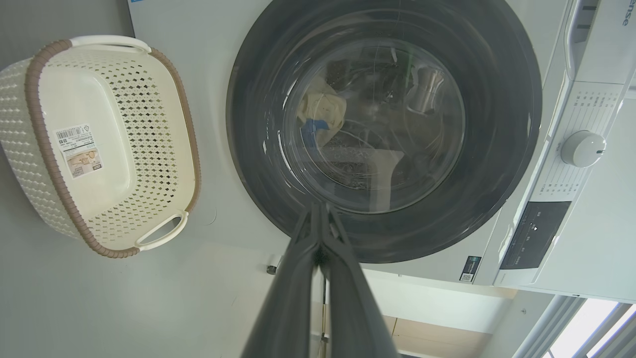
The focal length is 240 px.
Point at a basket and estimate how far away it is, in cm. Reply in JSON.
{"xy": [98, 140], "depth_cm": 39.7}
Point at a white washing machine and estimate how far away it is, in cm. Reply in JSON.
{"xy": [418, 112], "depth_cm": 41.0}
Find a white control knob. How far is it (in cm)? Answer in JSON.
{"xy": [584, 145], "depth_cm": 33.4}
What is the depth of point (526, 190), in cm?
38.3
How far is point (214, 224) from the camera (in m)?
0.552
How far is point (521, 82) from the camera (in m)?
0.313
